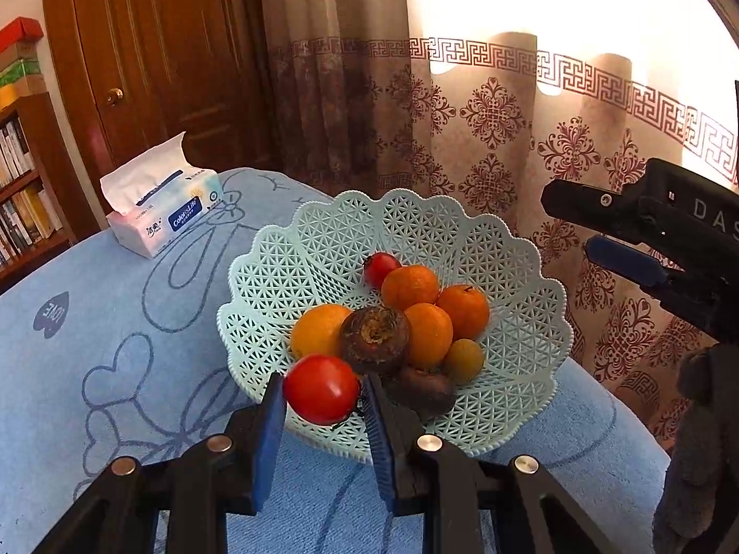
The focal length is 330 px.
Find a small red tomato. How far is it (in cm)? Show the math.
Location: (380, 268)
Endpoints: (365, 282), (390, 255)
Span in the image = sqrt((390 - 365)**2 + (282 - 255)**2) = 37 px
Real span ~ 2.8 cm
Depth = focal length * real span / span in the image = 330 * 2.8 / 37 = 25.0 cm
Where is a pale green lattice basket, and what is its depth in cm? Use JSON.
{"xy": [512, 278], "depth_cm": 20.9}
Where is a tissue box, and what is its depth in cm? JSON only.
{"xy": [159, 210], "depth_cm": 31.1}
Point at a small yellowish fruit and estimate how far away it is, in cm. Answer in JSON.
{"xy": [463, 360], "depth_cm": 17.9}
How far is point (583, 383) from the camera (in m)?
0.17
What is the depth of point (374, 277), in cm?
24.2
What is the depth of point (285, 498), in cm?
15.2
